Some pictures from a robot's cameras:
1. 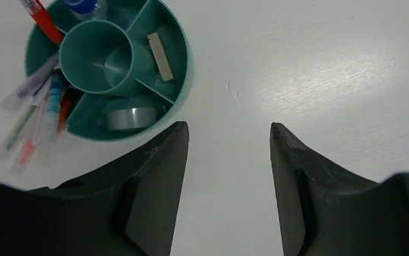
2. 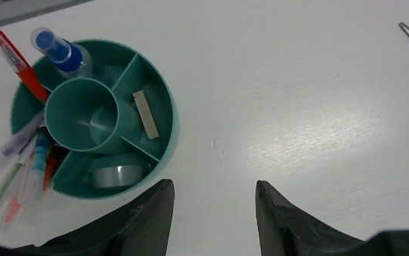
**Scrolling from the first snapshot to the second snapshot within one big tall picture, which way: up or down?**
up

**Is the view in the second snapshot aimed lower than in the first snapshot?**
no

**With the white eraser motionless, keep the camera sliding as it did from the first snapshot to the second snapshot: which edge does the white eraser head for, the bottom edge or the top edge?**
the bottom edge

